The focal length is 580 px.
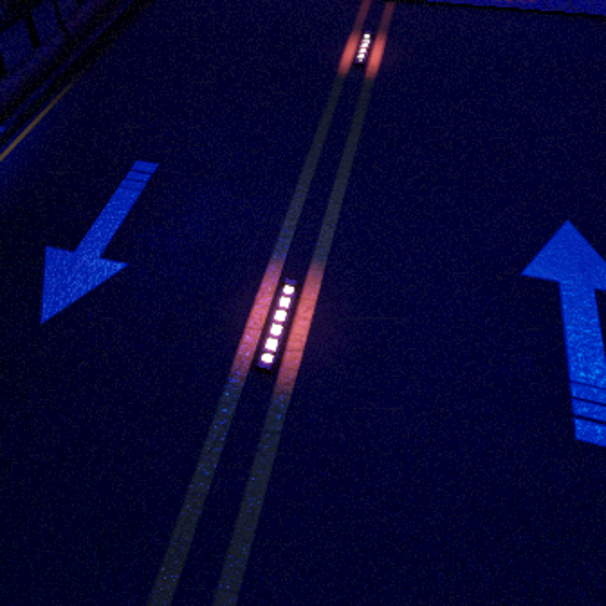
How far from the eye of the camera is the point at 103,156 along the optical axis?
8.04 meters

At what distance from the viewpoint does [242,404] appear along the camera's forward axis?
5.82 metres

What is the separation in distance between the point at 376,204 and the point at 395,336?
2.03m

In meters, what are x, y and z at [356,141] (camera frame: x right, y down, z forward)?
(0.76, -2.41, 8.43)

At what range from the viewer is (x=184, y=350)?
613 cm

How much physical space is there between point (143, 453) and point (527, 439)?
3.49m

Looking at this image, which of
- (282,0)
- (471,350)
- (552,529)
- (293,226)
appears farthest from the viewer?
(282,0)

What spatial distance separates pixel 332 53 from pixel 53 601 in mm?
8992

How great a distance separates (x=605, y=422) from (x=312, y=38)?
7853 mm

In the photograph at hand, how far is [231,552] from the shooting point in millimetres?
5041

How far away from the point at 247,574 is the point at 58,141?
650 cm

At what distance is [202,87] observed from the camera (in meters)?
9.23

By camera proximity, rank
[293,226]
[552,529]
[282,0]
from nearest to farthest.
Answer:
1. [552,529]
2. [293,226]
3. [282,0]

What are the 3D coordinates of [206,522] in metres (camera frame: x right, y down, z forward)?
(-0.85, 1.80, 5.16)

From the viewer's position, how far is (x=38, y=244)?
6.93m

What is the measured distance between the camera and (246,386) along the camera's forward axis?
593 centimetres

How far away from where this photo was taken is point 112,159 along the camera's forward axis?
7.99 meters

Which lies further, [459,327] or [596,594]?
[459,327]

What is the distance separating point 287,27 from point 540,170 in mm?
5500

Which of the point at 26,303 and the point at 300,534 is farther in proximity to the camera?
the point at 26,303

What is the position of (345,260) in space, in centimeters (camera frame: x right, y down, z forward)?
(47, -54, 700)

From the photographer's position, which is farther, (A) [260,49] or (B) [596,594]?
(A) [260,49]

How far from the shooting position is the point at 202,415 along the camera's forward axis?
5.72 metres
